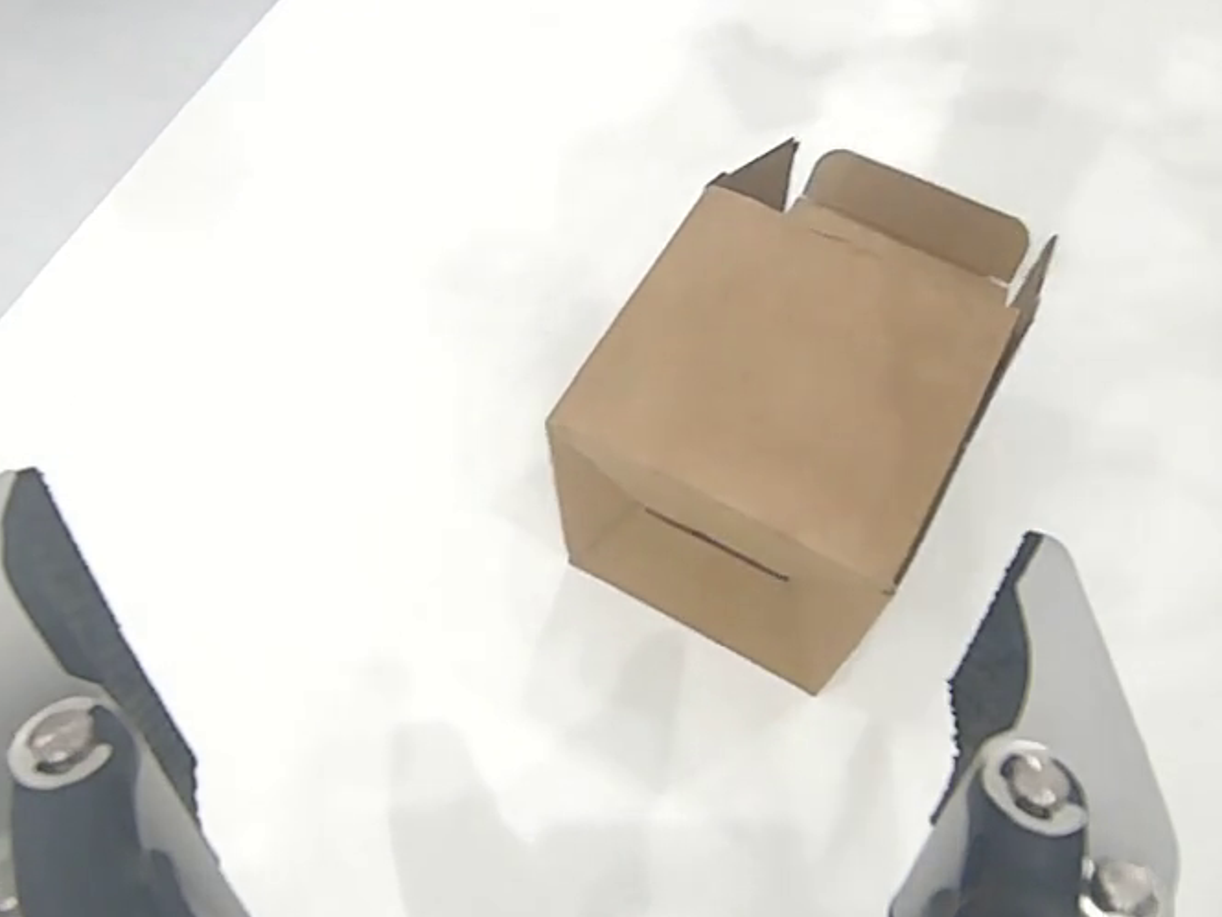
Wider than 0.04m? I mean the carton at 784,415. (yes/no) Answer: yes
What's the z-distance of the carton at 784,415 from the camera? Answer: 0.189m
